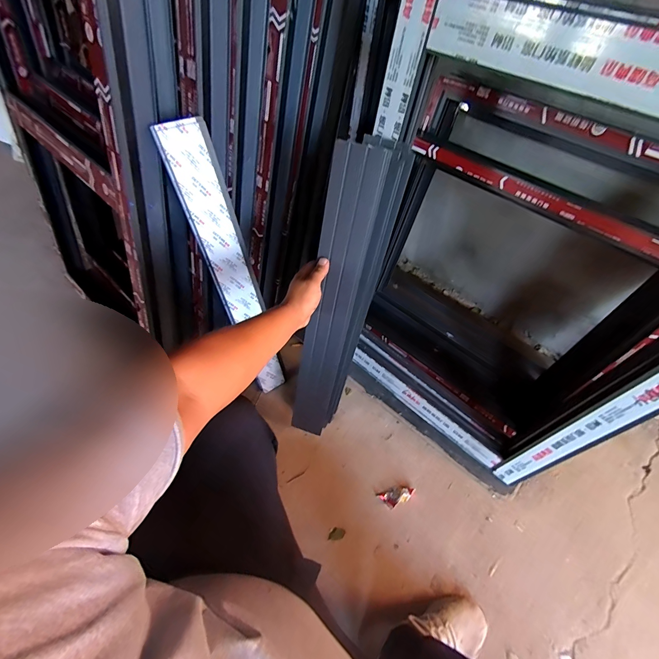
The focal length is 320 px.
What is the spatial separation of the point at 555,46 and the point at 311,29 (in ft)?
1.480

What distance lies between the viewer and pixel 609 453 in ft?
2.994

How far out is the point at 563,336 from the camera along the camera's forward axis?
1004 millimetres

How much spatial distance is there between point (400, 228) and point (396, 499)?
2.600ft

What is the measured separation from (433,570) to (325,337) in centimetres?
65.2

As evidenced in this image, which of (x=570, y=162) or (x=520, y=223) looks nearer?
(x=570, y=162)

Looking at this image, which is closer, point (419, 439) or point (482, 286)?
point (419, 439)

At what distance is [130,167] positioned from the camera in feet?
2.008

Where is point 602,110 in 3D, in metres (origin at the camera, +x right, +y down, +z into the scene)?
(0.534, -0.430, 0.621)

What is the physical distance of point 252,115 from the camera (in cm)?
69.5

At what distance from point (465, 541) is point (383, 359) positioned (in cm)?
52.5

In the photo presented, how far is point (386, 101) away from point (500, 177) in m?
0.285

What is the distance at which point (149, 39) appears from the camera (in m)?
0.529

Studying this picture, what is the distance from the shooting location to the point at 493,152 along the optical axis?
32.13 inches

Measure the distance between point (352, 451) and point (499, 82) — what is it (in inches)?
38.98

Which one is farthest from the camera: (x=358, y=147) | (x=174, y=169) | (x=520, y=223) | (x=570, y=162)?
(x=520, y=223)

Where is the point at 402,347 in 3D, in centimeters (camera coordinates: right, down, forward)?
(24.8, 6.2, 107.5)

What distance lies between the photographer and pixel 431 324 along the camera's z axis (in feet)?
3.658

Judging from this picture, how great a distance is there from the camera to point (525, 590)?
0.778m

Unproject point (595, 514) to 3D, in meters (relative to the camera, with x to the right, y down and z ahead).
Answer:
(0.710, 0.494, 0.846)

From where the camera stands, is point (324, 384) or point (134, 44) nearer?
point (134, 44)

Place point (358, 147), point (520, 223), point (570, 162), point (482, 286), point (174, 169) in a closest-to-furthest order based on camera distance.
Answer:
point (358, 147) → point (174, 169) → point (570, 162) → point (520, 223) → point (482, 286)

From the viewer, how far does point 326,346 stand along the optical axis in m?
0.730
